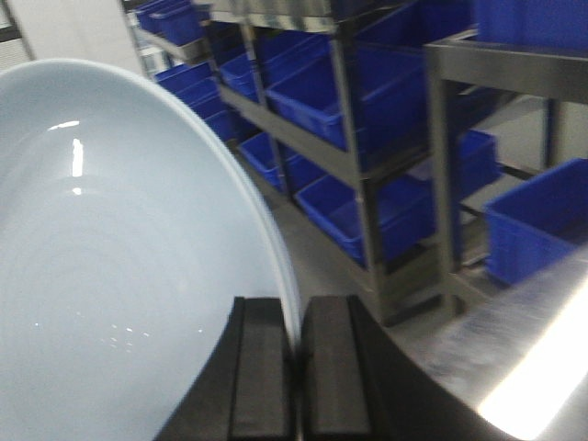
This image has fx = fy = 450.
**How much distance separates the camera from the point at (561, 301) in meters?**
0.330 m

**How much distance separates the camera from the point at (40, 351) in meters?**
0.162 m

**How much distance separates the camera from the point at (174, 378) in meters?**
0.148 m

**How much distance separates the camera from the point at (28, 178) in meters?**
0.160 m

**How much distance separates the camera from the point at (388, 304) in meters?**
1.555 m

**How much distance separates the camera from the point at (112, 184) in meters?**
0.154 m

**What is the direct line distance between the point at (392, 224) and the point at (112, 184) in meters?**
1.391 m

**how far apart the point at (561, 301) and the point at (28, 178)
In meters, please.**
0.342 m

